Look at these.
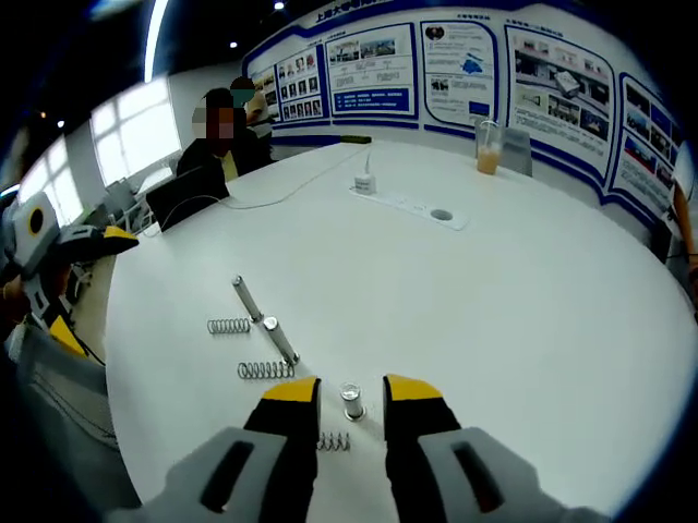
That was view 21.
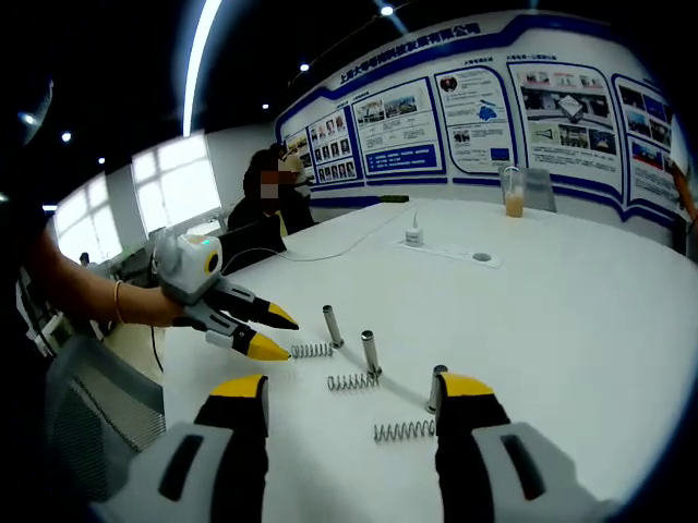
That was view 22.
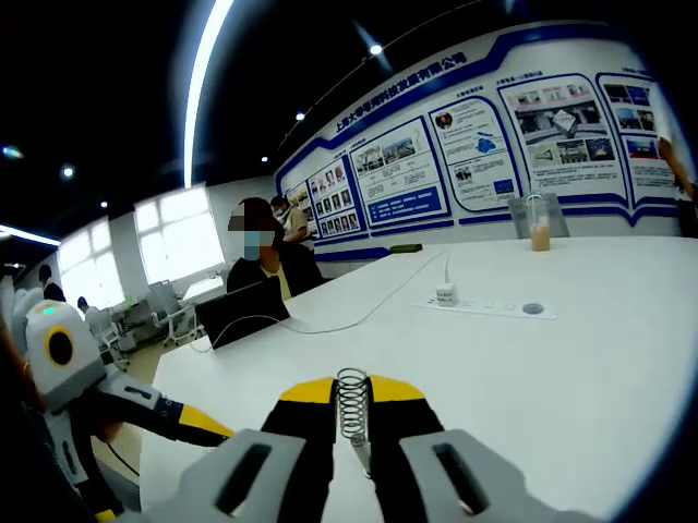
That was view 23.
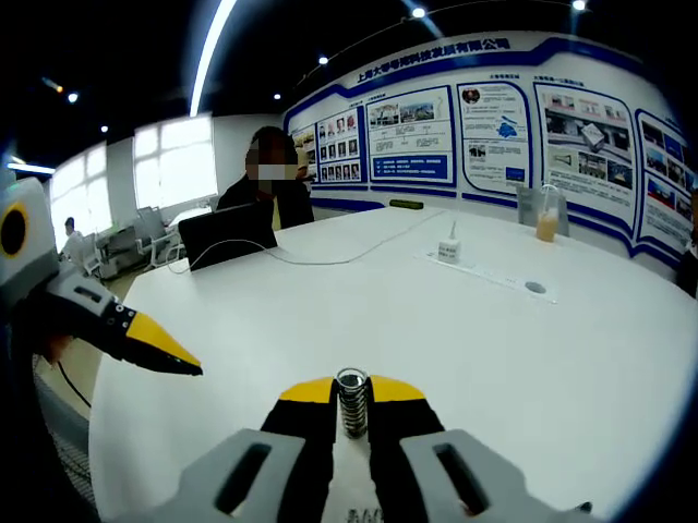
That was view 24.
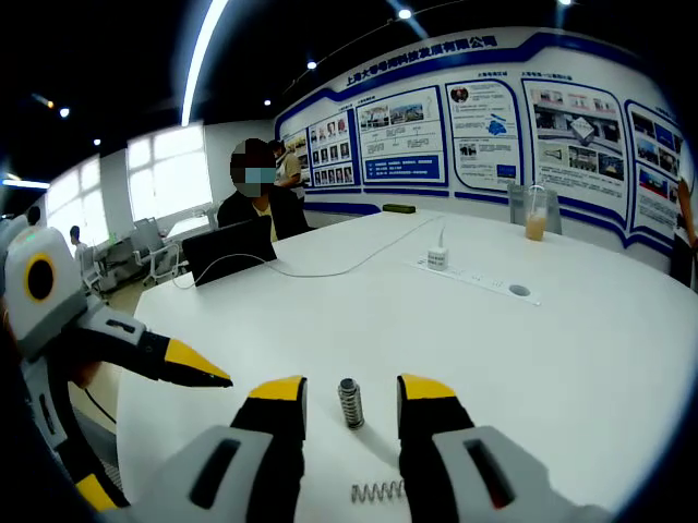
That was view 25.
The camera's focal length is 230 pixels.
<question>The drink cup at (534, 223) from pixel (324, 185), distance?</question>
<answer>~330.7 centimetres</answer>
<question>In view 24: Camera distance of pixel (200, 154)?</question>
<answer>~319.3 centimetres</answer>
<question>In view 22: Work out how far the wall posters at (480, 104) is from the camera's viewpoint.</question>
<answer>~139.7 centimetres</answer>
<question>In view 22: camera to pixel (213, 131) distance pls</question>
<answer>~333.5 centimetres</answer>
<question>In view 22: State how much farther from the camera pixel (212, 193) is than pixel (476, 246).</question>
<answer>~324.7 centimetres</answer>
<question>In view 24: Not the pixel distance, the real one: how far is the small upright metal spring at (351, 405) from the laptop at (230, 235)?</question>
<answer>~48.7 centimetres</answer>
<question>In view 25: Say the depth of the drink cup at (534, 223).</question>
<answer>~53.2 centimetres</answer>
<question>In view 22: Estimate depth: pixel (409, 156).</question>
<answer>~227.7 centimetres</answer>
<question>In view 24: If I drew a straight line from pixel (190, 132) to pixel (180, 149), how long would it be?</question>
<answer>~38.3 centimetres</answer>
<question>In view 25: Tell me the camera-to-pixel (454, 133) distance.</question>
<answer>~172.4 centimetres</answer>
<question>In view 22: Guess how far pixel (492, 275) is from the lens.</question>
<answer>~35.6 centimetres</answer>
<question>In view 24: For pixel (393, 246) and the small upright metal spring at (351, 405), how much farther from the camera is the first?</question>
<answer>~38.3 centimetres</answer>
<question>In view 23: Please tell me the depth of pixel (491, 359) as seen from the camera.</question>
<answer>~23.4 centimetres</answer>
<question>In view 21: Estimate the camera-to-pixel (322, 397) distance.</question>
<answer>~16.9 centimetres</answer>
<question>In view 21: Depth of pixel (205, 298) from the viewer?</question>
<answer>~26.4 centimetres</answer>
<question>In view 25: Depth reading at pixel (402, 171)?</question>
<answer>~234.1 centimetres</answer>
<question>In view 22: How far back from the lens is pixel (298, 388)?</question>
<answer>~22.5 centimetres</answer>
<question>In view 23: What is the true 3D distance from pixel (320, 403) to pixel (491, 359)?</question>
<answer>~25.1 centimetres</answer>
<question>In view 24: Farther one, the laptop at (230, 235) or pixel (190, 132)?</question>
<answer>Pixel (190, 132)</answer>
